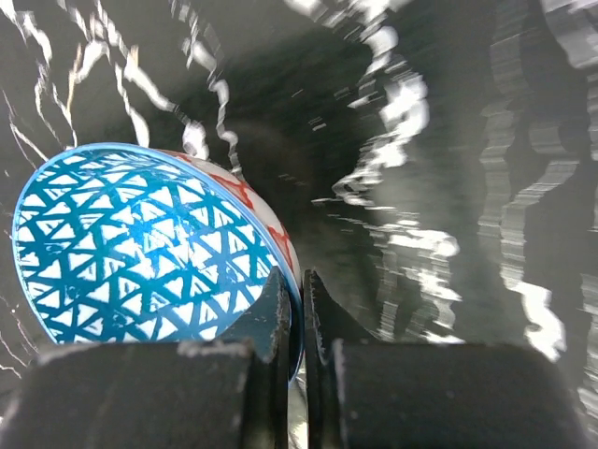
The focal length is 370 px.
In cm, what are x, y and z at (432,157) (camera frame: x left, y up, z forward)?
(-6.5, 3.6, 18.4)

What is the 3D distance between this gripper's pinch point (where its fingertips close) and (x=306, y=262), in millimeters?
57

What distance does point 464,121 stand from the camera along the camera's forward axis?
17.8cm

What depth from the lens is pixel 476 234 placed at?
0.195m

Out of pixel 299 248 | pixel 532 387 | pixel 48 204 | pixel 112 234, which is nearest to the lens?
pixel 532 387

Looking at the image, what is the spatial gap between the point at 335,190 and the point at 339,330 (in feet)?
0.387

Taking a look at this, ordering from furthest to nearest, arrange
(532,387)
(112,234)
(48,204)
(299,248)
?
(299,248)
(112,234)
(48,204)
(532,387)

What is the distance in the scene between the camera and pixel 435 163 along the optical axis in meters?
0.185

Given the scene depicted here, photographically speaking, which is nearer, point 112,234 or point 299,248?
point 112,234

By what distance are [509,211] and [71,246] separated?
217 millimetres

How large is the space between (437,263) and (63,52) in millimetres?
222

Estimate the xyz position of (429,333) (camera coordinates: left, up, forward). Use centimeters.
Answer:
(-7.5, -6.2, 21.6)

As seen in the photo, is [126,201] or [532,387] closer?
[532,387]

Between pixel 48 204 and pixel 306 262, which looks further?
pixel 306 262

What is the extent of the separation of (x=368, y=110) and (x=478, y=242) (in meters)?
0.092

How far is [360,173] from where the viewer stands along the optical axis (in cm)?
18.9

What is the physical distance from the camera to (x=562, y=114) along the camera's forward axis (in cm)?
17.4

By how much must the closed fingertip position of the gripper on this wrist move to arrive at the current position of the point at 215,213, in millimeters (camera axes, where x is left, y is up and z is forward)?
(38, 26, 19)

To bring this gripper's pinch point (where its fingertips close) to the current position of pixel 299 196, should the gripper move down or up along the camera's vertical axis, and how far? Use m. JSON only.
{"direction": "up", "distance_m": 0.036}

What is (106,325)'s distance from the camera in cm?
17.8

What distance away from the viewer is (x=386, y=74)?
173 mm

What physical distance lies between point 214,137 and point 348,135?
0.225 feet

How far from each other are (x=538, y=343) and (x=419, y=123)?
0.149 m

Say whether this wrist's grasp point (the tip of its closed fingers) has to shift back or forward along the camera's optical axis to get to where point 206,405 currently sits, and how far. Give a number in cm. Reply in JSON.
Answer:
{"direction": "back", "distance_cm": 11.1}

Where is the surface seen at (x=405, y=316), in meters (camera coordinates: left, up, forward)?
(-0.060, -0.051, 0.213)

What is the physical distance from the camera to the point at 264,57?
17.4 cm

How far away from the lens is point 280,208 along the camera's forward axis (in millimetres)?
198
